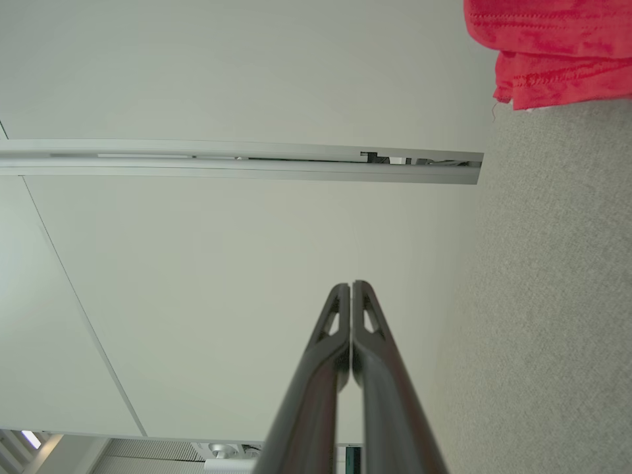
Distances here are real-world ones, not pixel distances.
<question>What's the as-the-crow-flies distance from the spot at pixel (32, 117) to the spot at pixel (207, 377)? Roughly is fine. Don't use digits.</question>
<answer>six hundred ninety-three millimetres</answer>
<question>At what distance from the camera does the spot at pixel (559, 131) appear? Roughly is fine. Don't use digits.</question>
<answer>two hundred six millimetres</answer>
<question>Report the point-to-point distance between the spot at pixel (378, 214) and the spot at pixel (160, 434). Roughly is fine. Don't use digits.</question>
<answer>nine hundred eighty-seven millimetres</answer>
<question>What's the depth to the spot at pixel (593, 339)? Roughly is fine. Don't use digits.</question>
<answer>one hundred sixty-seven millimetres</answer>
